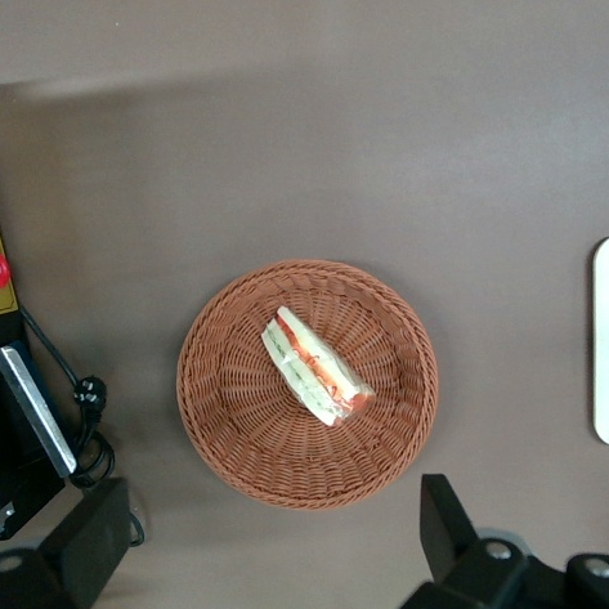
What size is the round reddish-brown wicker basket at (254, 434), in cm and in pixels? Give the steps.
Physical size ≈ 29.1 cm
Opposite edges: (177, 384), (437, 384)
Size in the image = 437 - 177 = 260 px
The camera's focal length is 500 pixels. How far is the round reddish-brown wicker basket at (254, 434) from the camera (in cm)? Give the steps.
Depth = focal length · physical size / size in the image = 500 · 29.1 / 260 = 56.0 cm
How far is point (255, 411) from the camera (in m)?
0.608
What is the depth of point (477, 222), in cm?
58.5
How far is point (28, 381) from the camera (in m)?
0.522
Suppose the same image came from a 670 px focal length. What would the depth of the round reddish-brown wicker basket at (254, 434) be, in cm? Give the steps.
Depth = focal length · physical size / size in the image = 670 · 29.1 / 260 = 75.0 cm
